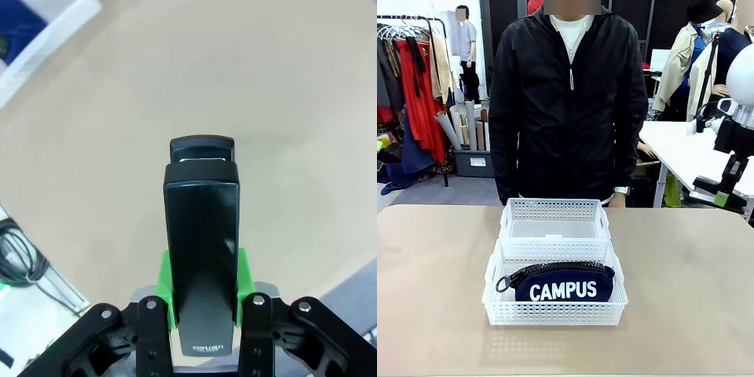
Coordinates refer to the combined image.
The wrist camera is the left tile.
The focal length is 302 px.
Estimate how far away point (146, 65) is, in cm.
33.2
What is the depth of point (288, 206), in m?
0.382
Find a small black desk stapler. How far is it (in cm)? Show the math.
Position in the image: (200, 228)
Endpoints: (168, 246), (238, 246)
Span in pixels = 238 − 168 = 70 px
Actual span ≈ 2.5 cm
Depth = focal length × actual span / span in pixels = 302 × 2.5 / 70 = 10.8 cm
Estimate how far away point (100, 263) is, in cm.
40.0
